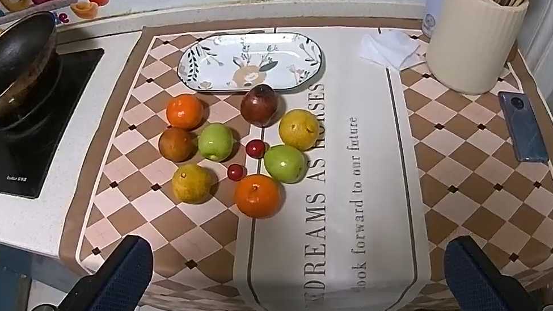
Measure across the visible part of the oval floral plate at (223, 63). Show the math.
Physical size: about 28.4 cm
Edge pixels: (178, 64), (321, 60)
Apparent size = sqrt((321 - 178)^2 + (64 - 60)^2) = 143 px
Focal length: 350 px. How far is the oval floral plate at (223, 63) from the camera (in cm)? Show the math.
Distance from the camera = focal length * physical size / apparent size = 350 * 28.4 / 143 = 69.5 cm
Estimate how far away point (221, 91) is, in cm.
62.7
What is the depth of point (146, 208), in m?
0.52
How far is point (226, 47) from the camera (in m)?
0.71
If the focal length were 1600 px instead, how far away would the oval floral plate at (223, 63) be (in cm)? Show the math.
Distance from the camera = focal length * physical size / apparent size = 1600 * 28.4 / 143 = 317.8 cm
